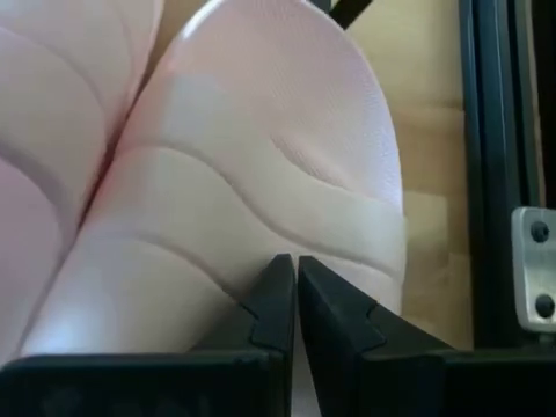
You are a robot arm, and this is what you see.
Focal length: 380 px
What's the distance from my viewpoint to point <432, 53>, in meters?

0.176 m

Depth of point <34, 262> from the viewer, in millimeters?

99 mm

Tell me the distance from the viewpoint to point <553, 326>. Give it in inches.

6.1 in

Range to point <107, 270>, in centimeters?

9.6 cm

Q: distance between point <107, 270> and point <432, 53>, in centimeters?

16.6 cm

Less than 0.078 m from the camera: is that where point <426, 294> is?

no

